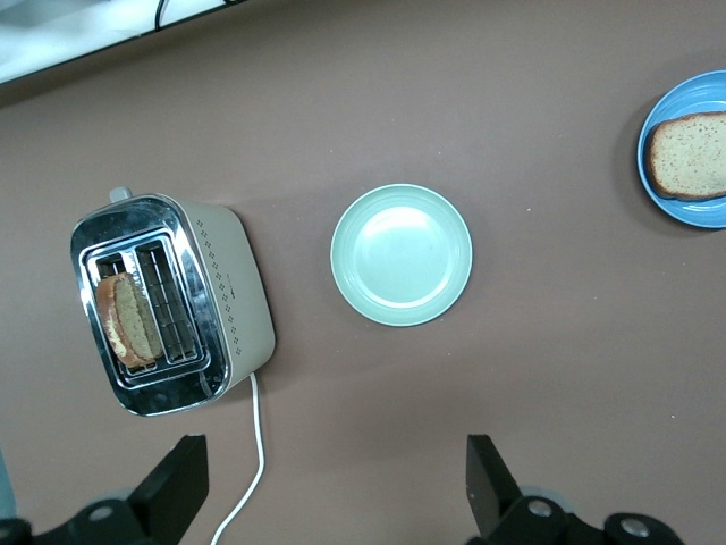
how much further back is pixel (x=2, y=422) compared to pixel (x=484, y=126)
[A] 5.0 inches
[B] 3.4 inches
[A] 5.0 inches
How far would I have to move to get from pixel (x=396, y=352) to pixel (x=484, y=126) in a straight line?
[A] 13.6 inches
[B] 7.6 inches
[A] 13.6 inches
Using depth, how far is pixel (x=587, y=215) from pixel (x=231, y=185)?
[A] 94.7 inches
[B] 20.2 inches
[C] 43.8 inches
[B] 20.2 inches
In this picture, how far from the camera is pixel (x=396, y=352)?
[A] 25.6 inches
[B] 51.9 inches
[A] 25.6 inches
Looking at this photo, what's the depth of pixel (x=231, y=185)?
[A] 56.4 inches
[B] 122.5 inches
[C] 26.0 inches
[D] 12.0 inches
[C] 26.0 inches
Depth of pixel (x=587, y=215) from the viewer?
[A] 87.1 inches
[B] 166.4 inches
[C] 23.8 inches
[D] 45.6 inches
[C] 23.8 inches
